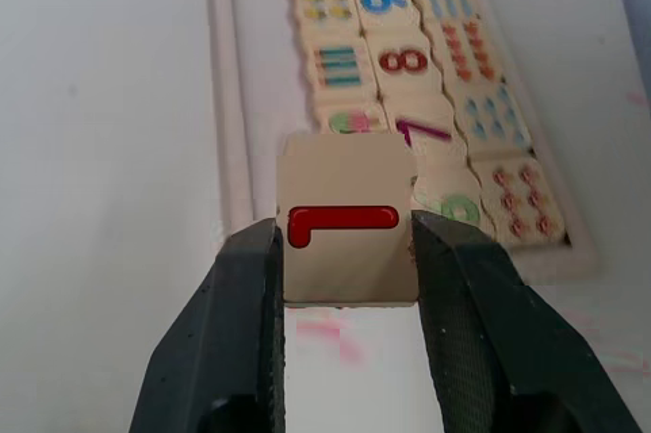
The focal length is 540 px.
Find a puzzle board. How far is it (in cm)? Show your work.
Position in the image: (355, 27)
Edges: (217, 115), (528, 96)
Apparent span = √((528 − 217)² + (115 − 96)²) = 312 px
Actual span ≈ 13.3 cm
Depth = focal length × actual span / apparent span = 540 × 13.3 / 312 = 23.0 cm
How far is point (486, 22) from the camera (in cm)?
24.9
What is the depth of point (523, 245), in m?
0.192
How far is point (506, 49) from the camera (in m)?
0.241
